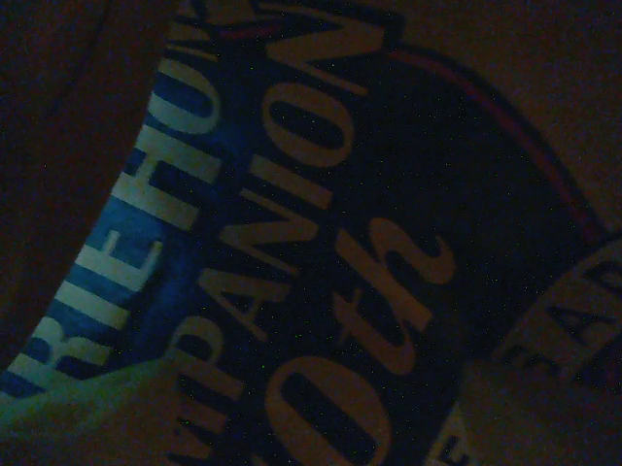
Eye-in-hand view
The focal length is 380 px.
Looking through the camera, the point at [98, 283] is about 93 millimetres away.
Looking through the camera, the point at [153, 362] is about 89 millimetres away.
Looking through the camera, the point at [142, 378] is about 80 millimetres away.
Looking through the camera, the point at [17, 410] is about 68 millimetres away.
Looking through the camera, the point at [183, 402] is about 96 millimetres away.
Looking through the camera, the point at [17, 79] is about 93 millimetres away.
